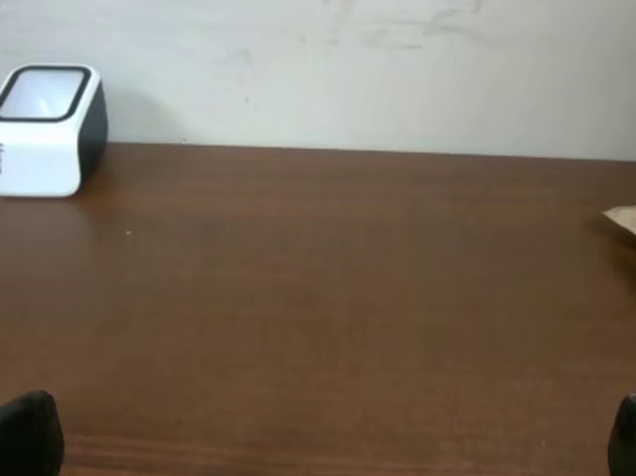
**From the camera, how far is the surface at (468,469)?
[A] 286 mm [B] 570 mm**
A

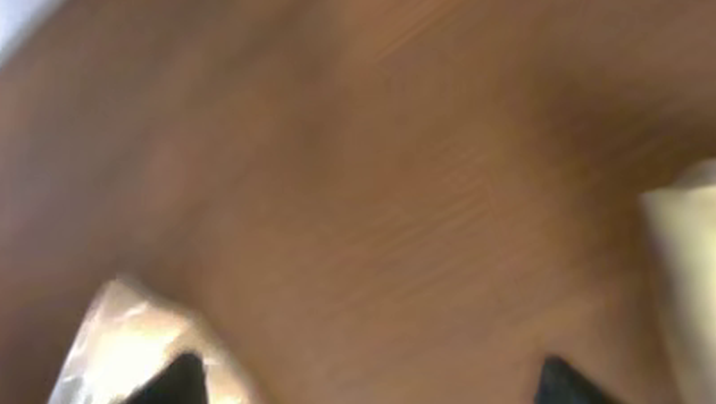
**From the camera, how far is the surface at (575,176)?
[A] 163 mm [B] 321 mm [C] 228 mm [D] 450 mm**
C

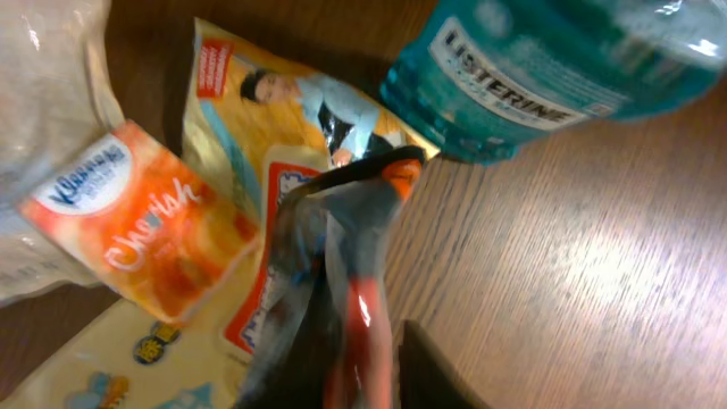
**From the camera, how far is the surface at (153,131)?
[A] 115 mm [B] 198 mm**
B

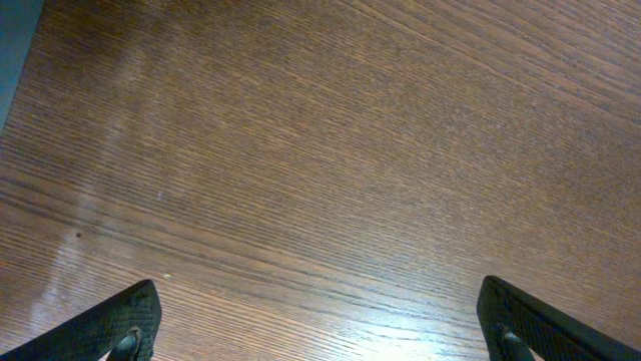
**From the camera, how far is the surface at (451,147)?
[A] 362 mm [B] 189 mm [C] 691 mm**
B

